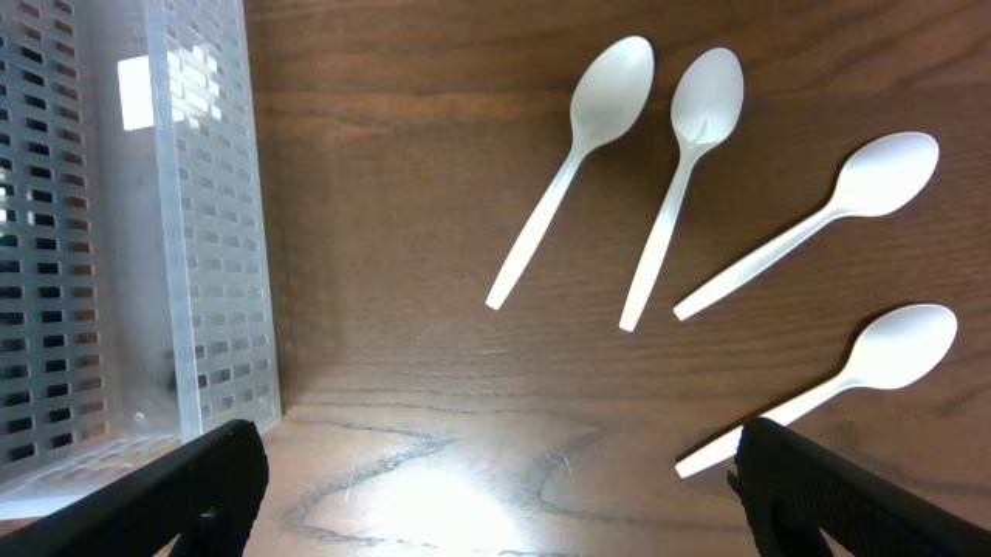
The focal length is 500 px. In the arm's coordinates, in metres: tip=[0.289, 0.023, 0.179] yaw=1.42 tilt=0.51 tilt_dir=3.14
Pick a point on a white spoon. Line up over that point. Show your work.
White spoon: pixel (613, 85)
Where the gripper would land: (520, 362)
Offset right in the image ≈ 0.051 m
Offset up in the image ≈ 0.152 m
Image right, in the arm's axes = (cos(yaw), sin(yaw)) = (cos(1.42), sin(1.42)) = (0.150, 0.989)
Image up, in the arm's axes = (-sin(yaw), cos(yaw)) = (-0.989, 0.150)
Move = offset right * image right + offset up * image up = 0.051 * (0.150, 0.989) + 0.152 * (-0.989, 0.150) = (-0.143, 0.073) m
Target = tip + move = (0.289, 0.023) + (-0.143, 0.073) = (0.146, 0.096) m
Distance to move = sqrt((-0.143)^2 + 0.073^2) = 0.161 m
Lined up to begin with (within 0.02 m)? 0.161 >= 0.02, so no
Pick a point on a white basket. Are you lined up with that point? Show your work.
White basket: pixel (140, 341)
Where the gripper would land: (520, 362)
Offset right in the image ≈ -0.228 m
Offset up in the image ≈ 0.010 m
Image right, in the arm's axes = (cos(yaw), sin(yaw)) = (cos(1.42), sin(1.42)) = (0.150, 0.989)
Image up, in the arm's axes = (-sin(yaw), cos(yaw)) = (-0.989, 0.150)
Move = offset right * image right + offset up * image up = -0.228 * (0.150, 0.989) + 0.010 * (-0.989, 0.150) = (-0.044, -0.224) m
Target = tip + move = (0.289, 0.023) + (-0.044, -0.224) = (0.245, -0.201) m
Distance to move = sqrt((-0.044)^2 + (-0.224)^2) = 0.228 m
Lined up (within 0.02 m)? 0.228 >= 0.02, so no
